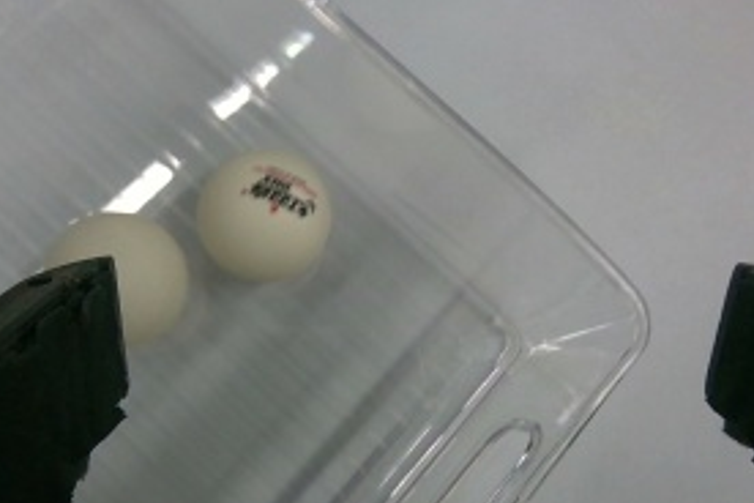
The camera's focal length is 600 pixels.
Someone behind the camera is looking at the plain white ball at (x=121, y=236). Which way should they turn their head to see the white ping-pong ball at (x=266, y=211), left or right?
Right
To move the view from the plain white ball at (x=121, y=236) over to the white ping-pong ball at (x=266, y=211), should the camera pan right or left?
Right
